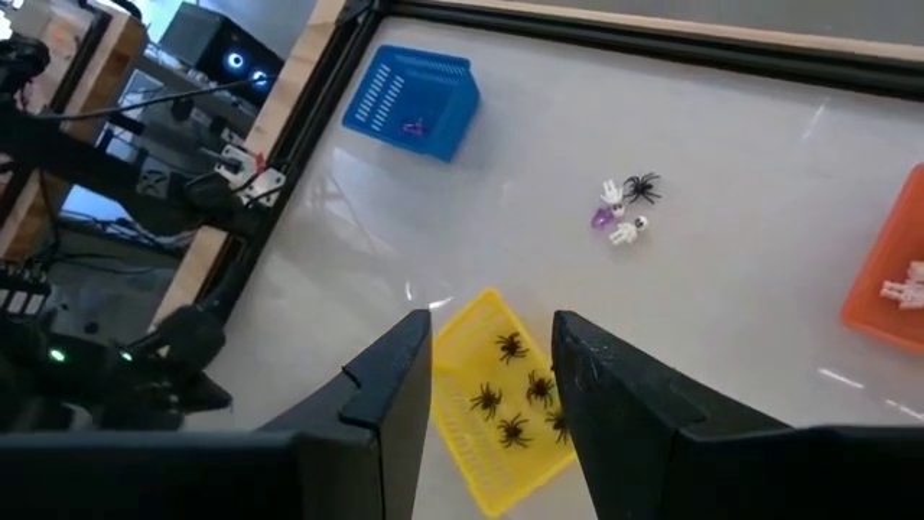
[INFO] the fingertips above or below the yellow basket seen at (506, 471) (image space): Above
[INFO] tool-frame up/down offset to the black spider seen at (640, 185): Down by 3 centimetres
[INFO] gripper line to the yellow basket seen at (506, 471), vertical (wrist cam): Down by 26 centimetres
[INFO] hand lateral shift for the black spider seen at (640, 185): Right by 15 centimetres
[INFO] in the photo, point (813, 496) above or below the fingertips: Below
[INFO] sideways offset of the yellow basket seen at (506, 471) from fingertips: Right by 3 centimetres
